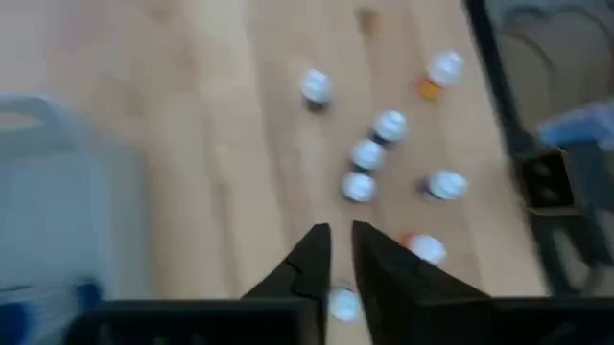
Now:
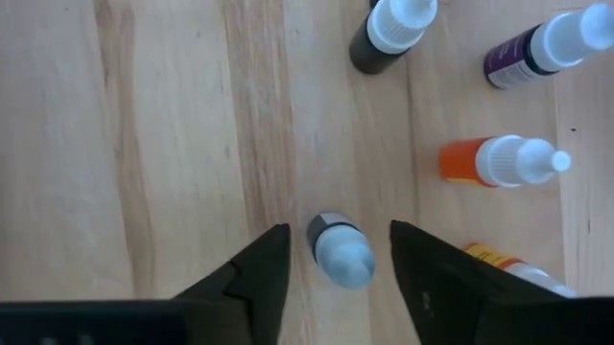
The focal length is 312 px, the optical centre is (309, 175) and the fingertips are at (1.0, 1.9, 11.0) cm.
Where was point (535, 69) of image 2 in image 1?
[437, 197]
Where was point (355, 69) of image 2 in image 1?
[347, 202]
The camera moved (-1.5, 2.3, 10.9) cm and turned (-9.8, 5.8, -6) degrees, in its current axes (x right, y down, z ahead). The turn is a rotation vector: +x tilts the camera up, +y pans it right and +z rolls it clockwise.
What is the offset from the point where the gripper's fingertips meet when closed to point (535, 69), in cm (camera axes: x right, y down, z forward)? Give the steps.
Match in image 1: (437, 197)
Lens distortion: small
Corrected for the turn = (437, 197) rotated by (9.8, -5.8, 6) degrees = (401, 155)
Parallax in x = 401 - 535 = -134 px
Pixels from centre = 401 - 309 = 92 px
Depth = (focal length · move right - pixels from centre · move ahead) / parallax = (312 · (-1.5) - 92 · 10.9) / (-134) = (-468 - 1002.8) / (-134) = -1470.8 / (-134) = 11.0 cm
Right of the camera = (x - centre x) · depth / focal length = (535 - 309) · 11.0 / 312 = 8.0 cm
Down from the camera = (y - centre y) · depth / focal length = (69 - 175) · 11.0 / 312 = -3.7 cm
From the fingertips = (right, down, depth) - fingertips = (8.0, -3.7, 11.0) - (1.0, 1.9, 11.0) = (7.0, -5.6, 0.0) cm
Would the fingertips close on that exact spot? no
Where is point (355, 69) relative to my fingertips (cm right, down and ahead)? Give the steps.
Match in image 1: (347, 202)
Lens distortion: small
Corrected for the turn = (347, 202) rotated by (9.8, -5.8, 6) degrees = (315, 151)
Parallax in y = 151 - 69 = 82 px
Pixels from centre = 151 - 175 = -24 px
Depth = (focal length · move down - pixels from centre · move ahead) / parallax = (312 · 2.3 - (-24) · 10.9) / 82 = (717.6 - (-261.6)) / 82 = 979.2 / 82 = 11.9 cm
Right of the camera = (x - centre x) · depth / focal length = (355 - 309) · 11.9 / 312 = 1.8 cm
Down from the camera = (y - centre y) · depth / focal length = (69 - 175) · 11.9 / 312 = -4.0 cm
From the fingertips = (right, down, depth) - fingertips = (1.8, -4.0, 11.9) - (1.0, 1.9, 11.0) = (0.8, -5.9, 0.9) cm
Would the fingertips close on that exact spot? no
